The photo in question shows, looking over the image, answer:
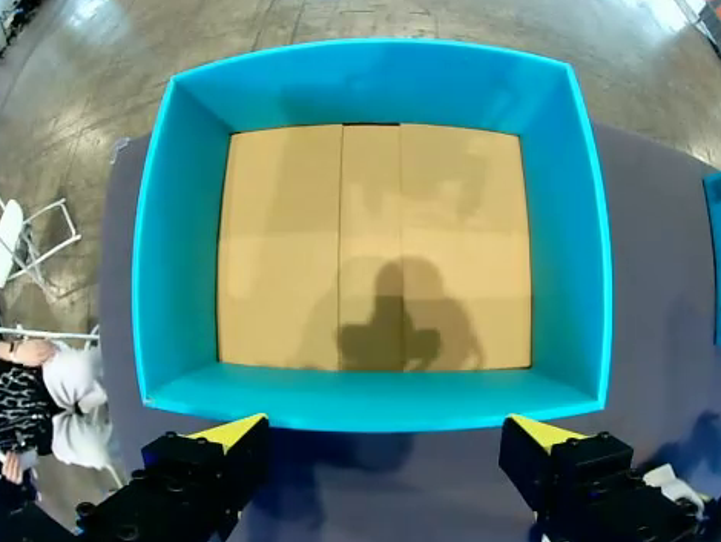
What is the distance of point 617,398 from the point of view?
30.5 centimetres

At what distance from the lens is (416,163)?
0.345 metres

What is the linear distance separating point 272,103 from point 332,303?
0.740 ft

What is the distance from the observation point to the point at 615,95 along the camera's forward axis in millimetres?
1024

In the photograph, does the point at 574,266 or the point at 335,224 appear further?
the point at 335,224

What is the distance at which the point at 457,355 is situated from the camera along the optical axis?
1.063ft

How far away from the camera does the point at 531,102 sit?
0.875ft

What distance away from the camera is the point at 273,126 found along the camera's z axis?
35.7 centimetres

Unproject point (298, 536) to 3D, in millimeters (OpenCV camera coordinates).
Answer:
(-94, 351, 323)

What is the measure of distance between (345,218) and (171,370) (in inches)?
9.26

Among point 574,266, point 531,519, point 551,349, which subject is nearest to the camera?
point 574,266

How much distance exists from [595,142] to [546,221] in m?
0.194

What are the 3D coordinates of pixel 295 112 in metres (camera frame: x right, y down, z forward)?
(-0.075, -0.177, 0.329)

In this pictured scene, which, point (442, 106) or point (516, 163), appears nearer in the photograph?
point (442, 106)

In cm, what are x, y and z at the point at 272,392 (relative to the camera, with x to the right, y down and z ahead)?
(-7.7, 10.1, 25.5)

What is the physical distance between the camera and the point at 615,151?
0.332m

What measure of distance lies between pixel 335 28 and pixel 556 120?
4.240ft

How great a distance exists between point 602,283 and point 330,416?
0.729ft

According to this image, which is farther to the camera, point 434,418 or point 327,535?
point 327,535

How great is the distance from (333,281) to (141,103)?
63.41 inches

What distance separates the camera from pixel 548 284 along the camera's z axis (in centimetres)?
28.5

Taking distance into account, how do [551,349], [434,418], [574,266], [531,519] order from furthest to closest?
[531,519] → [551,349] → [574,266] → [434,418]

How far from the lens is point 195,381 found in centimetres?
26.3
